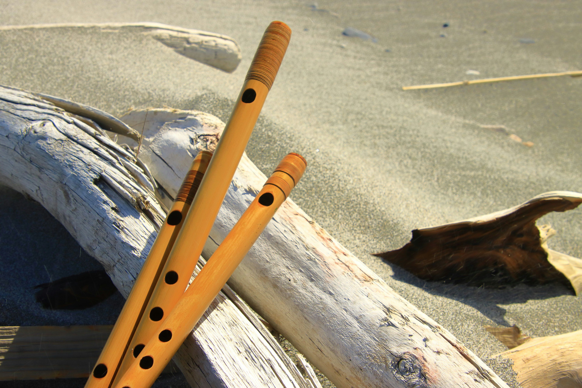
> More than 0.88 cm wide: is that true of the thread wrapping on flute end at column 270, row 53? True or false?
true
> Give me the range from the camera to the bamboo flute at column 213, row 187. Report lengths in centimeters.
28.3
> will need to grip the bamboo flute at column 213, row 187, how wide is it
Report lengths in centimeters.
1.7
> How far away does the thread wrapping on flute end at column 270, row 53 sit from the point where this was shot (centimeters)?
30.6
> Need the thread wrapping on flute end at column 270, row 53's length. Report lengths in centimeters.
4.3
